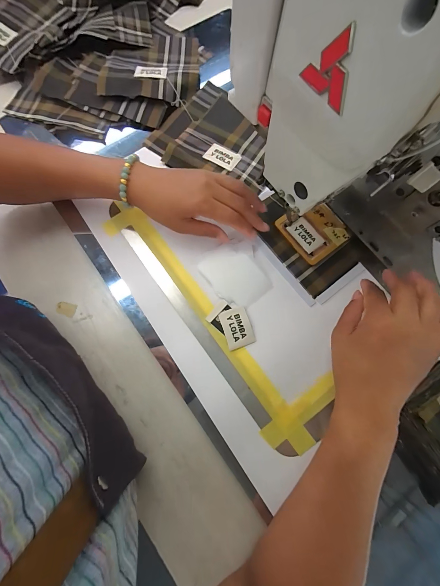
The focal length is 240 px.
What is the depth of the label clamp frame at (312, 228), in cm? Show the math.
Endpoints: (283, 215), (322, 260)
Physical size ≈ 8.3 cm
Size in the image = √((322 − 283)² + (260 − 215)²) = 60 px
Distance = focal length × physical size / size in the image = 240 × 8.3 / 60 = 33.2 cm
